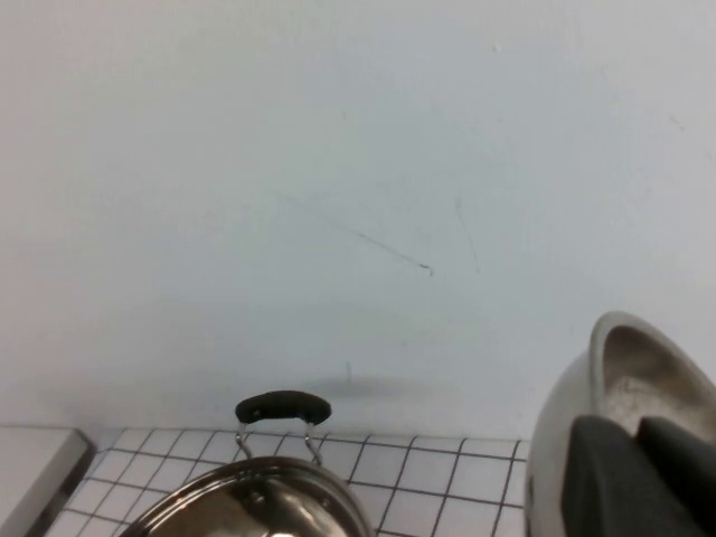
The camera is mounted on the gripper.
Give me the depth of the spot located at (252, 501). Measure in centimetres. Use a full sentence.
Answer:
From the viewpoint of this photo, the spot located at (252, 501) is 48cm away.
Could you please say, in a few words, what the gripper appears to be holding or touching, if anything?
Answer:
A pale grey object with a rounded rim
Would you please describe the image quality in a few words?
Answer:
Slightly soft and a bit grainy
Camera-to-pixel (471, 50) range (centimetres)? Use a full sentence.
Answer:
Pixel (471, 50) appears at a camera distance of 36cm.
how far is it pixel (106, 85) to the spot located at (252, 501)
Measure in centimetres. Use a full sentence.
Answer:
The actual distance between pixel (106, 85) and the spot located at (252, 501) is close to 30cm.
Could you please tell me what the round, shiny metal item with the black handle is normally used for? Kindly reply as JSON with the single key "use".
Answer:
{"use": "cooking food"}
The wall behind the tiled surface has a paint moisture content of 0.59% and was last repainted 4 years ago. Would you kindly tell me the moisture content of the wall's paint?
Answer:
The moisture content of the wall's paint is 0.59%.
